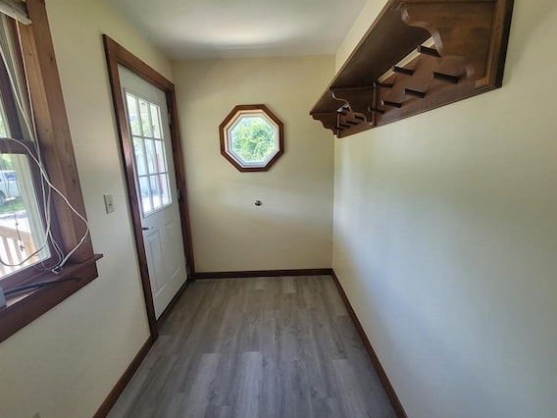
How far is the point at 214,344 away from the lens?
6.35 feet

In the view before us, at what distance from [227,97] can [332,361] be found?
96.7 inches

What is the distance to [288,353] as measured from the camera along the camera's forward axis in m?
1.83

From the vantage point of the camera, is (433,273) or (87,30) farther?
(87,30)

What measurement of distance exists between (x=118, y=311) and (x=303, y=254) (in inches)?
74.7

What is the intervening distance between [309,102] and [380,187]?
1.46 metres

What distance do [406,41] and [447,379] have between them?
1.28m

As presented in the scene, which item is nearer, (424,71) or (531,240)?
(531,240)

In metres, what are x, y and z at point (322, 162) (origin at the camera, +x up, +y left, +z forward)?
(0.48, -0.45, 2.77)

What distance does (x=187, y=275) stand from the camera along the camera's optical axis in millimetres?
2905

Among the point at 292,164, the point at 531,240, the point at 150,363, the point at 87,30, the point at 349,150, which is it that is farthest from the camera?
the point at 292,164

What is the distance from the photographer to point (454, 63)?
874 millimetres

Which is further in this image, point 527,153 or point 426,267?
point 426,267

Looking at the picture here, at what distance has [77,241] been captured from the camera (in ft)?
4.12

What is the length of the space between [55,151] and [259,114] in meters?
1.84

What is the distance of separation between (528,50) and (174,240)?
103 inches

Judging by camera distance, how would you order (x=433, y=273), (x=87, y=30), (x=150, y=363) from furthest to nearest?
(x=150, y=363)
(x=87, y=30)
(x=433, y=273)

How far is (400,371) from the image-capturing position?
4.46 feet

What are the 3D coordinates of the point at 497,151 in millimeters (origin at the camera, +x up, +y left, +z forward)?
(154, -596, 733)

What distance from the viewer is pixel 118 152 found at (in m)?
1.65

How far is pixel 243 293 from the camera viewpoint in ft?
8.71

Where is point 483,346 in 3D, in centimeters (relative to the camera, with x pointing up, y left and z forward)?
(-42, -62, 79)

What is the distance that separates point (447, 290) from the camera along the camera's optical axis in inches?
37.8
